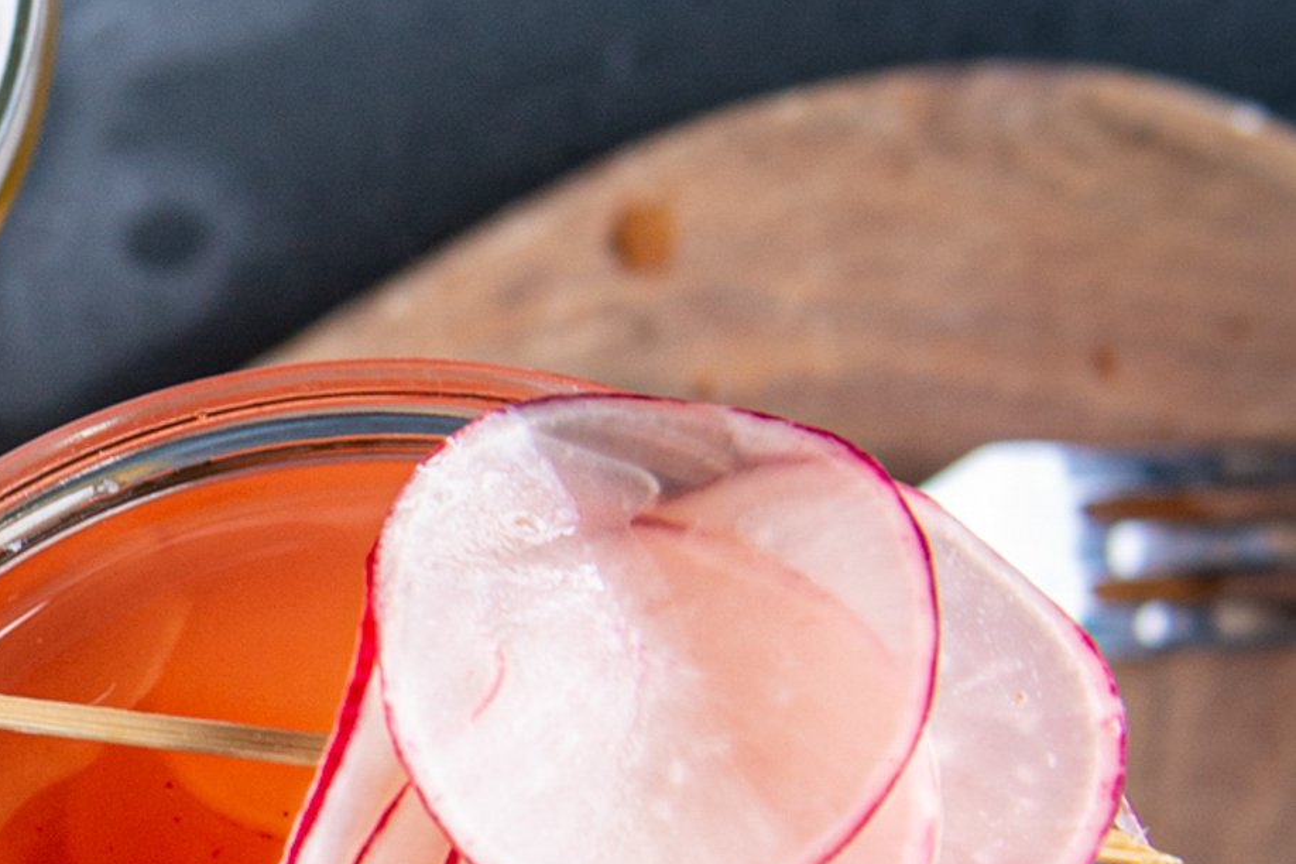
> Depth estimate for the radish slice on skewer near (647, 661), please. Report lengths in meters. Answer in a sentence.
The camera sees the radish slice on skewer near (647, 661) at a depth of 0.221 meters.
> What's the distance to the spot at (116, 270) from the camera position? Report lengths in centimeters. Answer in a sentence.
In camera coordinates, the spot at (116, 270) has a depth of 36.2 centimeters.
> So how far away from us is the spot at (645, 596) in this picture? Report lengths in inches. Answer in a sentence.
The spot at (645, 596) appears at a camera distance of 8.7 inches.
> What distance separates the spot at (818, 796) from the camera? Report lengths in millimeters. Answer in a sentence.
The spot at (818, 796) has a depth from the camera of 217 millimeters.
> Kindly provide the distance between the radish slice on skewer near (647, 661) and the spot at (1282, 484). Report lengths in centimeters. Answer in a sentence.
The distance separating the radish slice on skewer near (647, 661) and the spot at (1282, 484) is roughly 11.9 centimeters.
